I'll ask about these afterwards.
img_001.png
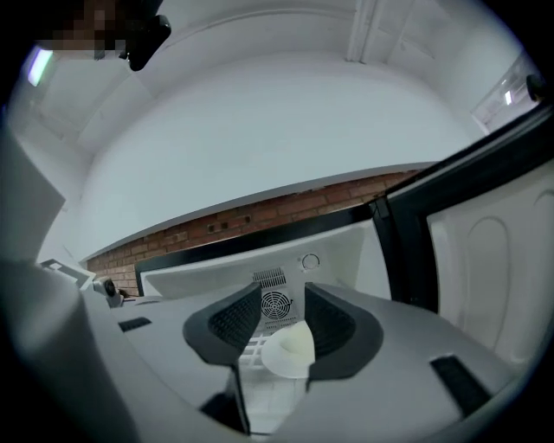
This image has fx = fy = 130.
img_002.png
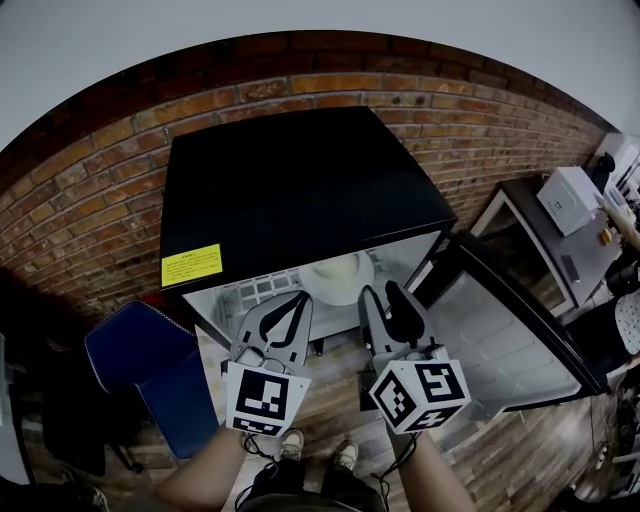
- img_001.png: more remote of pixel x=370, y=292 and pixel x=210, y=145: pixel x=210, y=145
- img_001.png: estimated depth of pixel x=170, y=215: 0.481 metres
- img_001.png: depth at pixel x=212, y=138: 0.549 metres
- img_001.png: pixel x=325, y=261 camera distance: 0.323 metres
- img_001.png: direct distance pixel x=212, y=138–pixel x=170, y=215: 0.422 metres
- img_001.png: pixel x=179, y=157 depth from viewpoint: 0.544 metres
